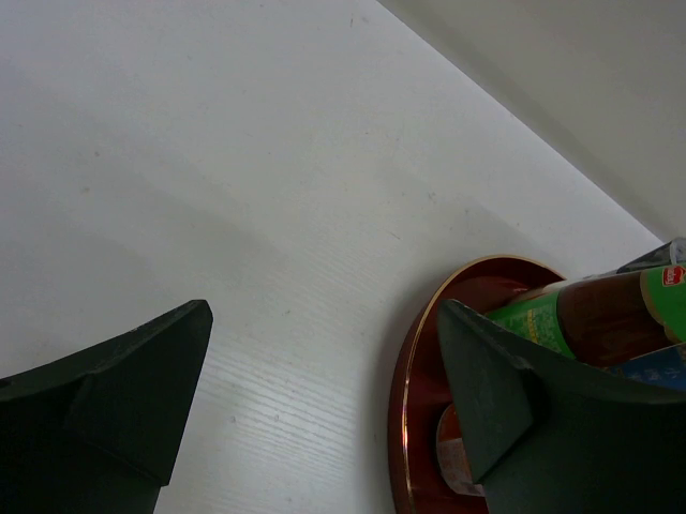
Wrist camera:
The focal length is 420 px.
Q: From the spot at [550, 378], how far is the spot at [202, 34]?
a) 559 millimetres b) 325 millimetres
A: b
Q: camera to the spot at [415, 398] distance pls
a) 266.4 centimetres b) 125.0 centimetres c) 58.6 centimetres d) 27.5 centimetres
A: d
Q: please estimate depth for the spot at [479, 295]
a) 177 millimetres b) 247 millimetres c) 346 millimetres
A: c
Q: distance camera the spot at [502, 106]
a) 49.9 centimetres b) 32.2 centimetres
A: a
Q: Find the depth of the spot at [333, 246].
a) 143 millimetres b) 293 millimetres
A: b
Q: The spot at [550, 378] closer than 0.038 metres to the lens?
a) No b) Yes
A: a
